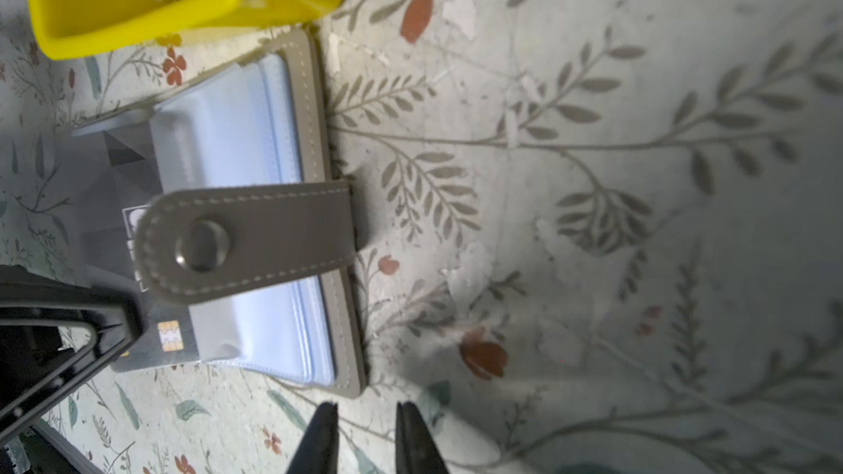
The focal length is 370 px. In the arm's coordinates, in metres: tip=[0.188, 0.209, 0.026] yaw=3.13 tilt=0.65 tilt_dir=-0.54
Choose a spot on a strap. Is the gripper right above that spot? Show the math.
Strap: pixel (248, 235)
Where the gripper would land: (395, 387)
Error right in the picture ≈ -0.012 m
Error up in the picture ≈ 0.049 m
Picture right, in the arm's axes = (cos(yaw), sin(yaw)) = (cos(3.13), sin(3.13)) = (-1.000, 0.012)
Picture up, in the arm's axes = (-sin(yaw), cos(yaw)) = (-0.012, -1.000)
Move = error right × picture right + error up × picture up = -0.012 × (-1.000, 0.012) + 0.049 × (-0.012, -1.000) = (0.011, -0.049) m
Target = tip + move = (0.188, 0.209) + (0.011, -0.049) = (0.199, 0.160) m
Distance to move = √(0.011² + (-0.049)²) = 0.050 m
Lined up (within 0.02 m)? 0.050 ≥ 0.02, so no
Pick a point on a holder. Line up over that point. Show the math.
Holder: pixel (318, 122)
Where the gripper would land: (395, 387)
Error right in the picture ≈ -0.021 m
Error up in the picture ≈ 0.072 m
Picture right, in the arm's axes = (cos(yaw), sin(yaw)) = (cos(3.13), sin(3.13)) = (-1.000, 0.012)
Picture up, in the arm's axes = (-sin(yaw), cos(yaw)) = (-0.012, -1.000)
Move = error right × picture right + error up × picture up = -0.021 × (-1.000, 0.012) + 0.072 × (-0.012, -1.000) = (0.020, -0.072) m
Target = tip + move = (0.188, 0.209) + (0.020, -0.072) = (0.208, 0.137) m
Distance to move = √(0.020² + (-0.072)²) = 0.075 m
Lined up before moving (within 0.02 m)? 0.075 ≥ 0.02, so no
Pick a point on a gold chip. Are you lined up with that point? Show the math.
Gold chip: pixel (169, 337)
Where the gripper would land: (395, 387)
Error right in the picture ≈ -0.087 m
Error up in the picture ≈ -0.001 m
Picture right, in the arm's axes = (cos(yaw), sin(yaw)) = (cos(3.13), sin(3.13)) = (-1.000, 0.012)
Picture up, in the arm's axes = (-sin(yaw), cos(yaw)) = (-0.012, -1.000)
Move = error right × picture right + error up × picture up = -0.087 × (-1.000, 0.012) + (-0.001) × (-0.012, -1.000) = (0.087, 0.000) m
Target = tip + move = (0.188, 0.209) + (0.087, 0.000) = (0.275, 0.209) m
Distance to move = √(0.087² + 0.000²) = 0.087 m
Lined up (within 0.02 m)? 0.087 ≥ 0.02, so no
